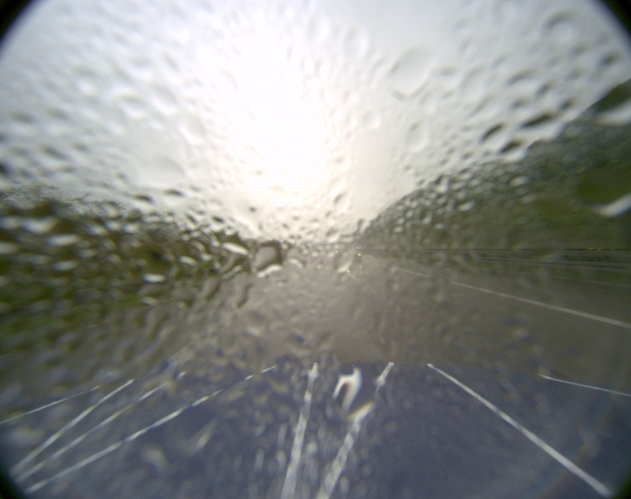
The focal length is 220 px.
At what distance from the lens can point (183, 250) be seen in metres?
18.8

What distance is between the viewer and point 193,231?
2446 centimetres

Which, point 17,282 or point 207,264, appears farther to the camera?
point 207,264

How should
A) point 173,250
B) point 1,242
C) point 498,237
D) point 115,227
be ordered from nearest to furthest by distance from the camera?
1. point 1,242
2. point 115,227
3. point 173,250
4. point 498,237

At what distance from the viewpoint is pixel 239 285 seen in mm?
10939

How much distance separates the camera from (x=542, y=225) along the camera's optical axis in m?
36.0

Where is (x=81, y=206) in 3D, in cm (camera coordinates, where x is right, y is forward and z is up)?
(-1523, 1432, 290)

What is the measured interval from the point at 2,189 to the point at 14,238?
2.61 metres

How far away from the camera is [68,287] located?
28.3 feet

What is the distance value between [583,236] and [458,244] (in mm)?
26139

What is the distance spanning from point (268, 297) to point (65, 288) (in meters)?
7.93

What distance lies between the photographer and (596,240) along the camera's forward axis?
26.6 meters

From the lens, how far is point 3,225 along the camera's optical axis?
962 centimetres

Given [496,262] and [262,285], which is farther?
[496,262]

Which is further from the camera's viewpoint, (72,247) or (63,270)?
(72,247)

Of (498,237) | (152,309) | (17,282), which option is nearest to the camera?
(152,309)

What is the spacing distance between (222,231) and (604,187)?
217ft

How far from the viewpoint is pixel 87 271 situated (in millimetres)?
10035

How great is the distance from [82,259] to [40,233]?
247cm

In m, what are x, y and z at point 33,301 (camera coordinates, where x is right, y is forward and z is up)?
(-9.27, 7.26, -1.63)

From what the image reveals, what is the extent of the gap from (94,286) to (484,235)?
201ft

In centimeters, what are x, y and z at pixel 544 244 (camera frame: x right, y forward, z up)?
(3322, 3230, 112)

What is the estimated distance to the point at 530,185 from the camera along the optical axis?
70122 mm
